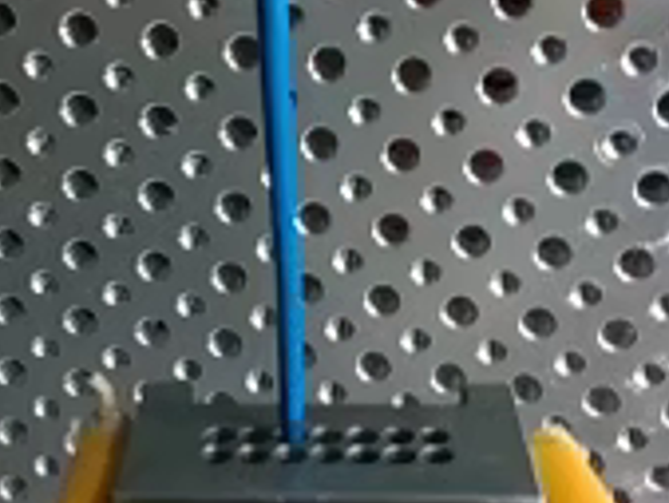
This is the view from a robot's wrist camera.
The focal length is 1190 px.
Q: I want the one farther from the camera, pixel (144, 374) or pixel (667, 136).
A: pixel (144, 374)
Q: Between pixel (53, 291) and pixel (477, 1), what's the distance, in centimeters? Number only.
A: 13.5
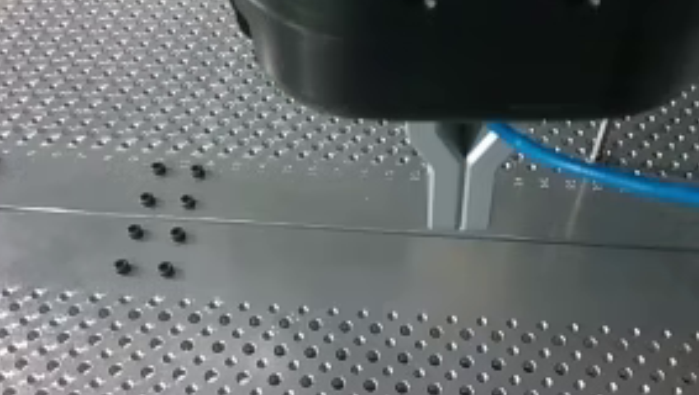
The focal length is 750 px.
Q: I want the one farther from the camera, pixel (243, 334) or pixel (137, 33).
A: pixel (137, 33)
Q: Between pixel (243, 334) and pixel (117, 203), what's the distance, in centimeters? Number only.
A: 15.2
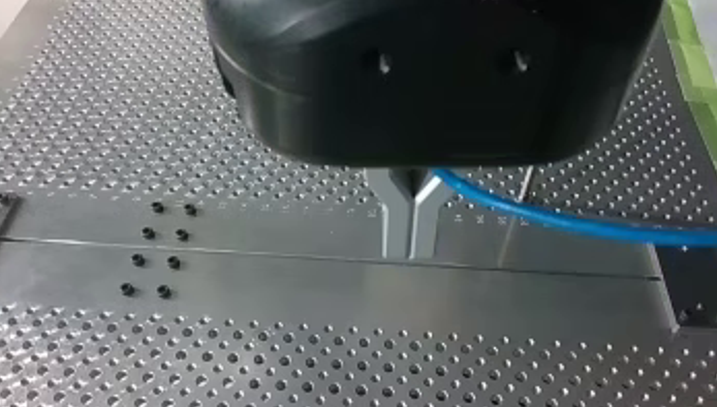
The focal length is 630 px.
Q: I want the one farther from the camera, pixel (112, 346) or pixel (684, 124).
A: pixel (684, 124)
Q: Between pixel (25, 377) and pixel (684, 124), what's the distance, in centimeters? Number only.
A: 65.6
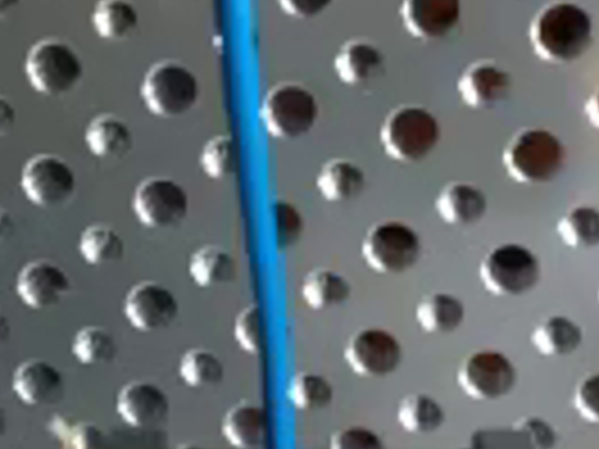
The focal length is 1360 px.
Q: Between pixel (551, 183) and pixel (88, 74), what's the distance, in centimeters? Number only.
A: 7.8
